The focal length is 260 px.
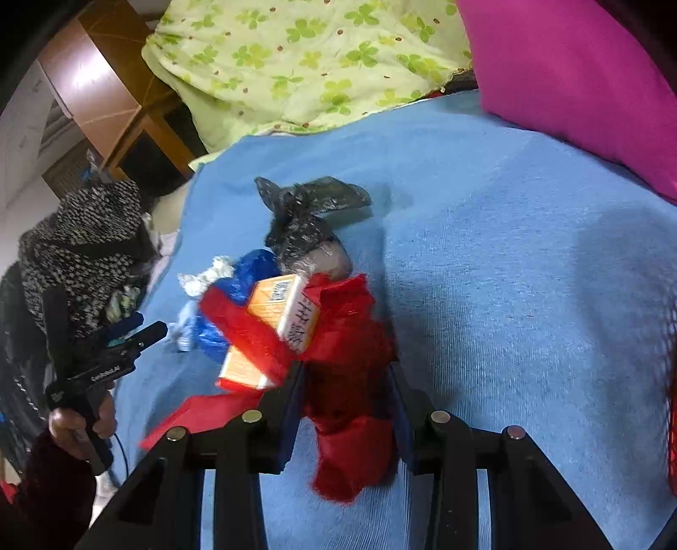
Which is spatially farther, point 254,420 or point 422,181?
point 422,181

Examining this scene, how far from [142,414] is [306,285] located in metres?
0.319

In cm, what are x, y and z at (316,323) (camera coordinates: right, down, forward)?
(-1.5, 1.4, 14.7)

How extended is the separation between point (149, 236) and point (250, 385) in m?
0.741

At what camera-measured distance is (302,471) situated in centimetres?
13.4

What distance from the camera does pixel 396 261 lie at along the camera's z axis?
18.5 centimetres

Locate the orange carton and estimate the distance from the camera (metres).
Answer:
[283,313], 0.144 metres

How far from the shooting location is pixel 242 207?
0.431m

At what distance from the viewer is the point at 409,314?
0.161 meters

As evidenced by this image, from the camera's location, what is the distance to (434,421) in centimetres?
7.4

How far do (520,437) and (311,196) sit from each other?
0.210 m

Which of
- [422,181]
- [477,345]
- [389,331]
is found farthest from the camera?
[422,181]

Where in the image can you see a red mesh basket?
(676, 402)

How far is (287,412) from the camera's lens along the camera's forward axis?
8.4cm

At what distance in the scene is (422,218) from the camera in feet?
0.653

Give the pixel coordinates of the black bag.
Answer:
(305, 220)

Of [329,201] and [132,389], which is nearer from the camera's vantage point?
[329,201]

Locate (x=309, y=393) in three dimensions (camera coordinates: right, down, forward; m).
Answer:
(-0.015, 0.044, 0.115)

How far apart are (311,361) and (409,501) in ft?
0.297

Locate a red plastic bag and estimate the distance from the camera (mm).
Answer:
[351, 461], 102 mm

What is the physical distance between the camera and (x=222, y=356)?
0.176 m
